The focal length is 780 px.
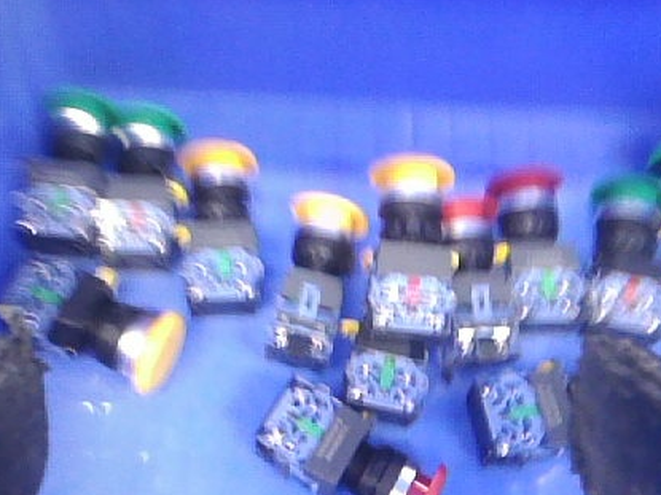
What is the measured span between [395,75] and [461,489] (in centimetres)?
20.4

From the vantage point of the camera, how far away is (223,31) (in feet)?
1.225

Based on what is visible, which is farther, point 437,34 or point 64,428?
point 437,34

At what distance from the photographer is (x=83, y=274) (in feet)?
1.143

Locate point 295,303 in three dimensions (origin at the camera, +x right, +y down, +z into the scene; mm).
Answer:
(-16, 25, 352)

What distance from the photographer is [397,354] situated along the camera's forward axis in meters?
0.354

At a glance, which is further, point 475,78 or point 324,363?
point 475,78

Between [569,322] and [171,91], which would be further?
[171,91]

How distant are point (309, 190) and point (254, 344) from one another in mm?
87

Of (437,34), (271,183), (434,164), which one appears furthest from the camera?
(271,183)

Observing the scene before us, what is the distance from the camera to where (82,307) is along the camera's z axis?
34.1 cm

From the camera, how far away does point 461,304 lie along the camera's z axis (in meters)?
0.362

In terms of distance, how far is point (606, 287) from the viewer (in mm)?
375

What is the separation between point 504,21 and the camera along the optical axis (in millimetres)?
371

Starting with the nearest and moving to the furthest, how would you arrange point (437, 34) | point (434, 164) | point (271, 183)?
point (434, 164) < point (437, 34) < point (271, 183)

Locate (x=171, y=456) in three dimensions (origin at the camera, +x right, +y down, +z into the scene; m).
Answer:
(-0.071, 0.093, 0.354)

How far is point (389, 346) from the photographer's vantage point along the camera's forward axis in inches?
13.93

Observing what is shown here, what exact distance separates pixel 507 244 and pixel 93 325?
195 mm

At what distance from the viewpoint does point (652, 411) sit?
8.6 centimetres

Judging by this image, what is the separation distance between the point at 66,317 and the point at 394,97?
8.07 inches

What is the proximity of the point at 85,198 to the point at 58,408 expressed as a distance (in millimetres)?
96

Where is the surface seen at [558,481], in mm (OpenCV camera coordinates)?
(101, 104, 364)

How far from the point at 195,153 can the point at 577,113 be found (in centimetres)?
21.3
